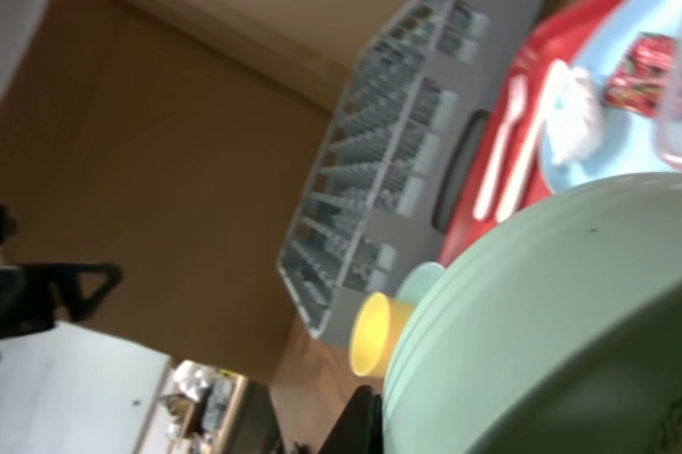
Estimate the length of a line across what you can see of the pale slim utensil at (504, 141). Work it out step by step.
Real size ~ 16.0 cm
Edge pixels: (482, 220), (523, 75)
Size in pixels = sqrt((523 - 482)**2 + (220 - 75)**2) = 151 px
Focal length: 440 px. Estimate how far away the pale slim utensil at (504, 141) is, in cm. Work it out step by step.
Distance from the camera = focal length * real size / size in pixels = 440 * 16.0 / 151 = 46.6 cm
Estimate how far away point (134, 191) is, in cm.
95.1
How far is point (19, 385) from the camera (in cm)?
214.2
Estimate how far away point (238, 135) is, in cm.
102.2
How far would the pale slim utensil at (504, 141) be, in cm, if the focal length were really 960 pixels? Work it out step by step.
Distance from the camera = focal length * real size / size in pixels = 960 * 16.0 / 151 = 101.7 cm
